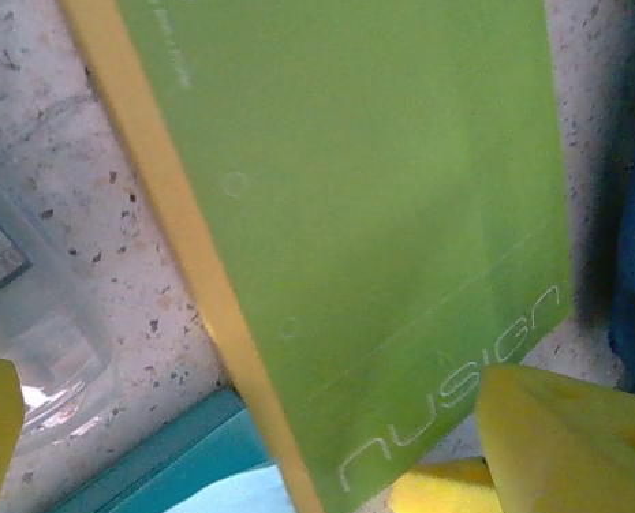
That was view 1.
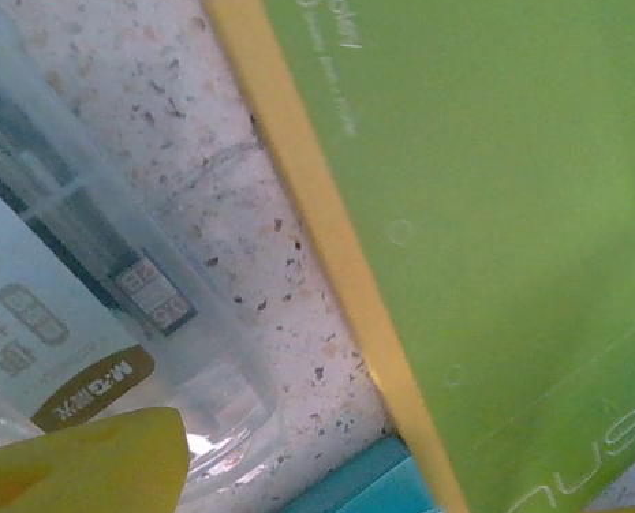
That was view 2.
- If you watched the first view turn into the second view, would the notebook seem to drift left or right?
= right
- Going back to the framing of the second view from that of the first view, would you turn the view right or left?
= left
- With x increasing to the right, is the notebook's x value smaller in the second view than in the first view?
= no
